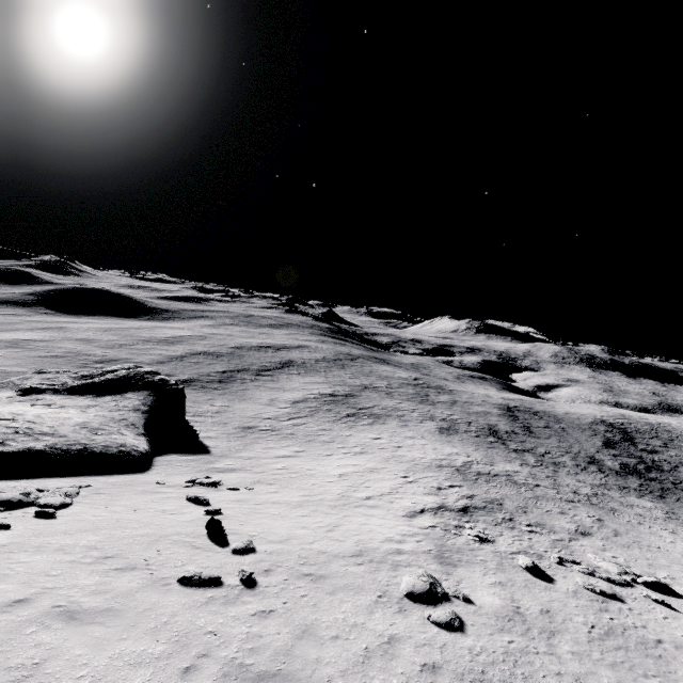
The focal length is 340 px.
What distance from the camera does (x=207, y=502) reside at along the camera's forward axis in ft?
53.1

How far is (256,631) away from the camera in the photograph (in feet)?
26.2

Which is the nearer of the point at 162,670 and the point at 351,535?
the point at 162,670

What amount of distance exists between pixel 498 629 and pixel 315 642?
5598mm

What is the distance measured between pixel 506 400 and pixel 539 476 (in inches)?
1522

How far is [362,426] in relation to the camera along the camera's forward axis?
135 ft

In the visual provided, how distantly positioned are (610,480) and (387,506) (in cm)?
3246

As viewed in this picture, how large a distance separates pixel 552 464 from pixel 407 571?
112ft

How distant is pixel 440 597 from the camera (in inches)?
428

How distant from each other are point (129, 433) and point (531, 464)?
38261mm

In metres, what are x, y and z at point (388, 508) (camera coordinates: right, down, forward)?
(2.68, 9.44, 19.30)

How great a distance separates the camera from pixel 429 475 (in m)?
26.4

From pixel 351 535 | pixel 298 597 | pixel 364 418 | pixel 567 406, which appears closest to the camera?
pixel 298 597

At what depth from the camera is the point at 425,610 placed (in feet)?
32.8

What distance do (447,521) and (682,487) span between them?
4012 cm

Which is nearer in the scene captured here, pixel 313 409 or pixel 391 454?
pixel 391 454

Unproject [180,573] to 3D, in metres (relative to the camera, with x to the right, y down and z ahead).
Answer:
(-4.58, 6.62, 9.73)

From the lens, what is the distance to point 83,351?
203 ft

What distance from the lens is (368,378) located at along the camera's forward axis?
225ft

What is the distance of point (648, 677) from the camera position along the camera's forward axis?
29.1 feet

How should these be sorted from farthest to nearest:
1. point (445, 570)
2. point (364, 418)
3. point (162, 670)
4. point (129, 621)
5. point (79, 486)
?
point (364, 418) > point (79, 486) > point (445, 570) > point (129, 621) > point (162, 670)

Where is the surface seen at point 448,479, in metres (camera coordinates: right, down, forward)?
(8.15, 10.50, 25.95)

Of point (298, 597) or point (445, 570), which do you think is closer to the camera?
point (298, 597)
